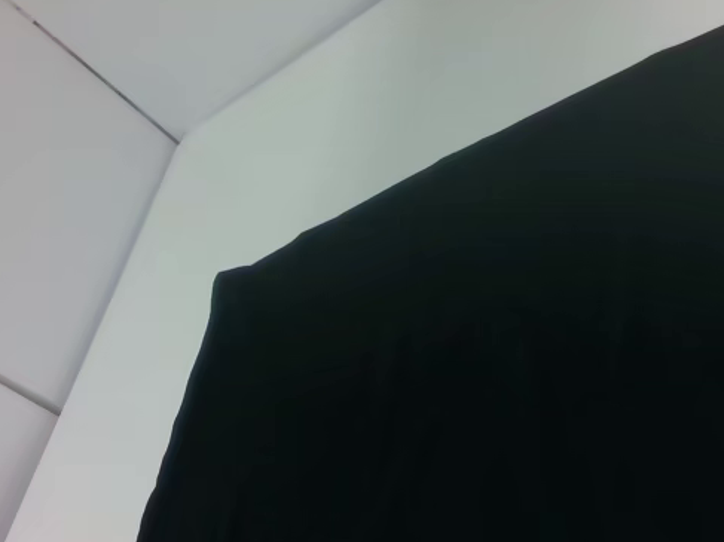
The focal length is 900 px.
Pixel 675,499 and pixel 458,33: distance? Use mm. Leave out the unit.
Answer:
501
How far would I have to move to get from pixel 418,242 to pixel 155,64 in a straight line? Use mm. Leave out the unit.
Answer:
544
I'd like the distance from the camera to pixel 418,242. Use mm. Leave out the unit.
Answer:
636
